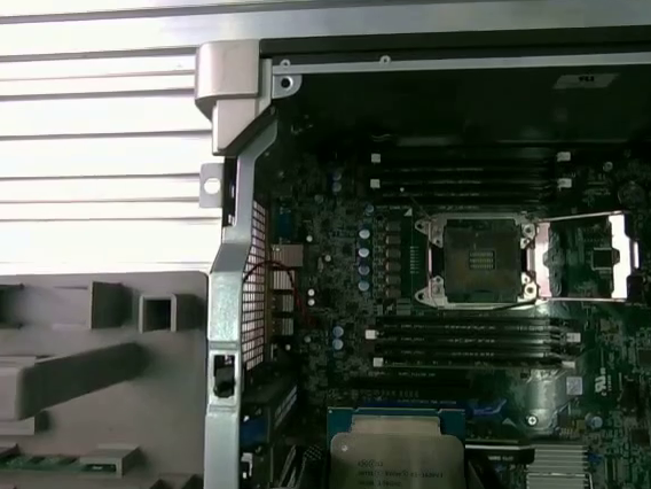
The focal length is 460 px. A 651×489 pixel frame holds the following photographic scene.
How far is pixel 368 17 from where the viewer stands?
40.0 centimetres

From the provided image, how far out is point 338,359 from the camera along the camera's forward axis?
355mm

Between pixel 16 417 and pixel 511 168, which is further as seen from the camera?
pixel 511 168

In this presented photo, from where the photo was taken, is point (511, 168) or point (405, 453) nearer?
point (405, 453)

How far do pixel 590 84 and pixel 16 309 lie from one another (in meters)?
0.445

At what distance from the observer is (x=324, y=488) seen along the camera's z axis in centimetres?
13.5

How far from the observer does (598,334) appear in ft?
1.106

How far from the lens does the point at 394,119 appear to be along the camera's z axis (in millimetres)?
300

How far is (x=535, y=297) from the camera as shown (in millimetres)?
340

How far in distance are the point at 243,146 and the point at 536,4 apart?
0.316 metres

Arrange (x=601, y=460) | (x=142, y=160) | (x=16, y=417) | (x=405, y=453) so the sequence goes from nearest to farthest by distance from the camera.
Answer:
1. (x=405, y=453)
2. (x=16, y=417)
3. (x=601, y=460)
4. (x=142, y=160)

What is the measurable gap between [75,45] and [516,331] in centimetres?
45.0

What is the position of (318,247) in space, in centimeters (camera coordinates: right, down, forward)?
(-0.6, 0.2, 36.3)

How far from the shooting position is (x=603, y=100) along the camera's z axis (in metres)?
0.259

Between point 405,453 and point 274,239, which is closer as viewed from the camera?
point 405,453

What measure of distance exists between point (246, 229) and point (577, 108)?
0.686 ft

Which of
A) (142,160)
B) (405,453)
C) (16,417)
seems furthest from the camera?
(142,160)

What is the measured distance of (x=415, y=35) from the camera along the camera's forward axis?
219 millimetres

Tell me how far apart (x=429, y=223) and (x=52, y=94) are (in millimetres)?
351

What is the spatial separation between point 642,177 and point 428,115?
0.195 metres

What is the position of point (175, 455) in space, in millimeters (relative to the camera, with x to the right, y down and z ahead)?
(-122, 172, 364)

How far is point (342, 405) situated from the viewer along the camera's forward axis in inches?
13.82

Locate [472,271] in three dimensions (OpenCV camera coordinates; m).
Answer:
(0.113, 0.021, 0.347)
